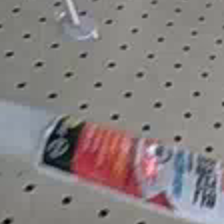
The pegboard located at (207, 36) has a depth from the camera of 47.1 cm.
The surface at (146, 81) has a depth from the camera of 42.3 cm.
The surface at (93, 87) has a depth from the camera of 41.7 cm.
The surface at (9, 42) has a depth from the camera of 44.9 cm.
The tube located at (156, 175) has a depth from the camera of 24.5 cm.
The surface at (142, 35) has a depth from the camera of 46.7 cm.
